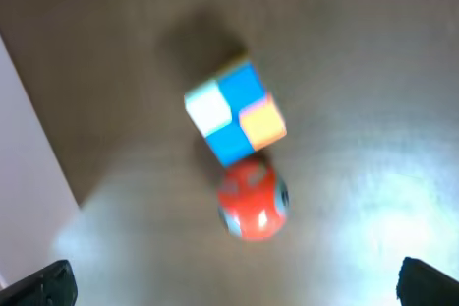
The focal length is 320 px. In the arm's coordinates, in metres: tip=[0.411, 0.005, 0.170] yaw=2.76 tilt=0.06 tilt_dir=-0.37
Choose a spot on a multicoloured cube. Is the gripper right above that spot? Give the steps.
Multicoloured cube: pixel (234, 111)
Where the gripper would land: (241, 133)
Offset right in the image ≈ -0.005 m
Offset up in the image ≈ 0.015 m
Image right, in the arm's axes = (cos(yaw), sin(yaw)) = (cos(2.76), sin(2.76)) = (-0.928, 0.372)
Image up, in the arm's axes = (-sin(yaw), cos(yaw)) = (-0.372, -0.928)
Move = offset right * image right + offset up * image up = -0.005 * (-0.928, 0.372) + 0.015 * (-0.372, -0.928) = (-0.001, -0.016) m
New position = tip + move = (0.411, 0.005) + (-0.001, -0.016) = (0.410, -0.011) m
Length of the move = sqrt((-0.001)^2 + (-0.016)^2) = 0.016 m
Lined up (within 0.02 m)? 0.016 < 0.02, so yes
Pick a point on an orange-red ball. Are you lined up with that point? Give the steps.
Orange-red ball: pixel (252, 202)
Where the gripper would land: (241, 133)
Offset right in the image ≈ 0.009 m
Offset up in the image ≈ -0.051 m
Image right, in the arm's axes = (cos(yaw), sin(yaw)) = (cos(2.76), sin(2.76)) = (-0.928, 0.372)
Image up, in the arm's axes = (-sin(yaw), cos(yaw)) = (-0.372, -0.928)
Move = offset right * image right + offset up * image up = 0.009 * (-0.928, 0.372) + (-0.051) * (-0.372, -0.928) = (0.011, 0.051) m
New position = tip + move = (0.411, 0.005) + (0.011, 0.051) = (0.422, 0.056) m
Length of the move = sqrt(0.011^2 + 0.051^2) = 0.052 m
Lined up (within 0.02 m)? 0.052 >= 0.02, so no
